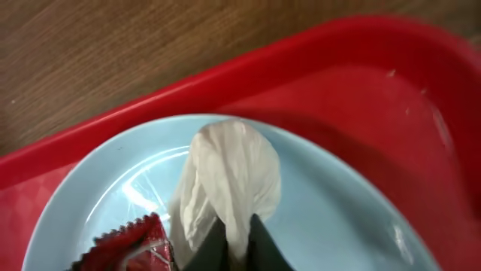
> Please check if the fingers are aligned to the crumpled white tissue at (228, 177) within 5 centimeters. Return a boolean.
True
